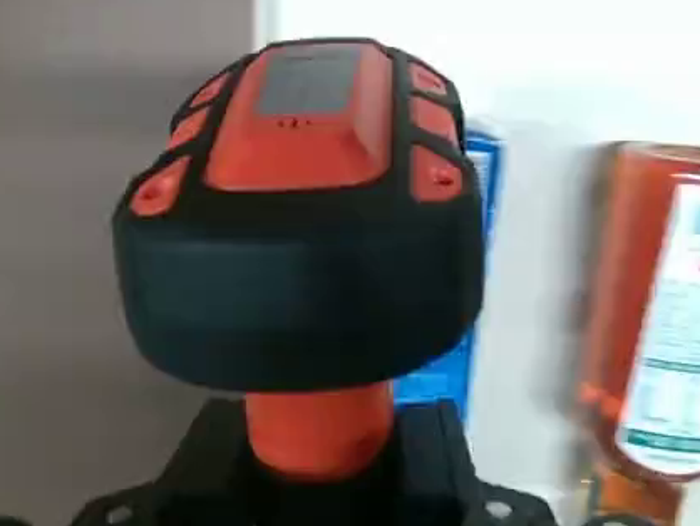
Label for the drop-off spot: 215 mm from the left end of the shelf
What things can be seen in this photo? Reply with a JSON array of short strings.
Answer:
["red and black handheld device", "black gripper", "blue object", "reddish-orange container with a white label"]
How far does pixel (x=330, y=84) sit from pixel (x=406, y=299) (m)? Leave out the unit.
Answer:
0.047
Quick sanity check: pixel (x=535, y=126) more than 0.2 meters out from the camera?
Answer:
yes
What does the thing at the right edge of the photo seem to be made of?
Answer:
It seems to be made of translucent reddish plastic.
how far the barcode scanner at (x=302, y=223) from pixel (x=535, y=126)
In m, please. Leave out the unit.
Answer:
0.229
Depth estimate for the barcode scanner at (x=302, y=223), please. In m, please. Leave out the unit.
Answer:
0.082
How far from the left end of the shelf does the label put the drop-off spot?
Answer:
215 mm
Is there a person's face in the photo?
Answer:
No, there isn't.
